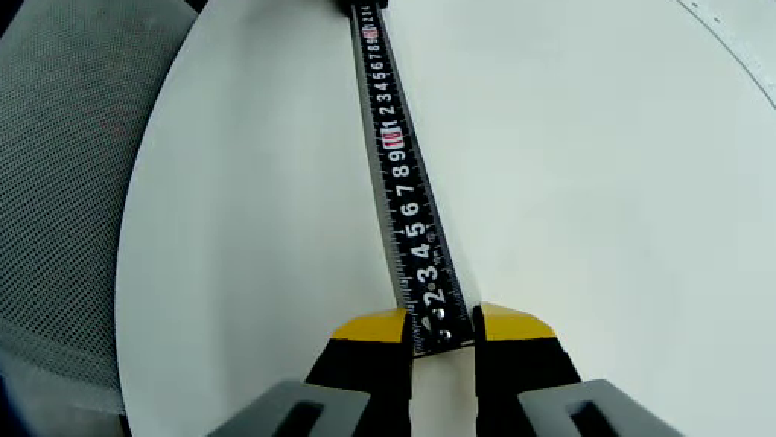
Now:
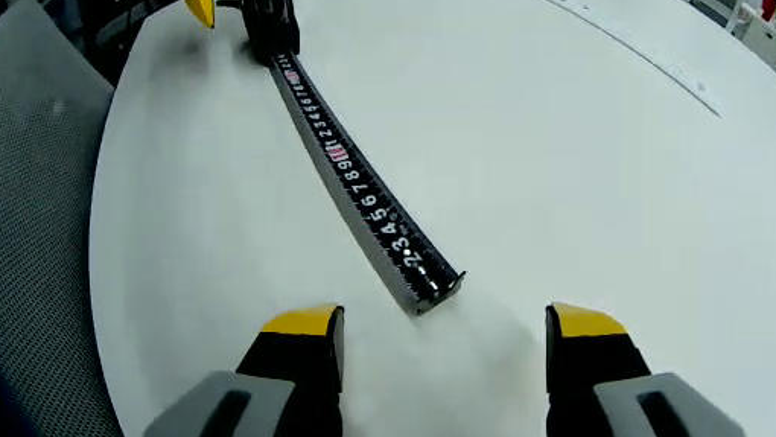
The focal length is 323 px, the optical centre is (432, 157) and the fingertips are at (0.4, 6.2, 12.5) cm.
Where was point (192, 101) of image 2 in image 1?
[268, 41]
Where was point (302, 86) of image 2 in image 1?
[378, 46]
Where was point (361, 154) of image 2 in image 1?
[417, 146]
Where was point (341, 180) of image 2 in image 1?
[385, 175]
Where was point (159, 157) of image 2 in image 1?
[220, 97]
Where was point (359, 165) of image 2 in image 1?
[413, 160]
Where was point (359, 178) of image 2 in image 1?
[408, 178]
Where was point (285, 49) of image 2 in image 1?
[371, 1]
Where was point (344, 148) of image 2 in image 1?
[402, 133]
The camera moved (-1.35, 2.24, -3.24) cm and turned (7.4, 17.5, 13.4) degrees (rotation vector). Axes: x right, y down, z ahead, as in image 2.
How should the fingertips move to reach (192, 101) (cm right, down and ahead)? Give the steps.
Same point in image 1: (268, 41)
Lens distortion: too large to triangulate
Depth ≈ 22.8 cm
Right of the camera ≈ -21.5 cm
Down from the camera ≈ -5.0 cm
Offset = (right, down, depth) - fingertips = (-21.5, -5.0, 22.8) - (0.4, 6.2, 12.5) = (-21.9, -11.2, 10.3) cm
Is that point where the fingertips would close? no
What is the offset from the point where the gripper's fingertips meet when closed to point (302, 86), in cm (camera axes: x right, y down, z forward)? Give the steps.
Same point in image 1: (378, 46)
Lens distortion: too large to triangulate
Depth ≈ 22.7 cm
Right of the camera ≈ -9.9 cm
Down from the camera ≈ -5.4 cm
Offset = (right, down, depth) - fingertips = (-9.9, -5.4, 22.7) - (0.4, 6.2, 12.5) = (-10.3, -11.6, 10.2) cm
Is that point where the fingertips would close? no
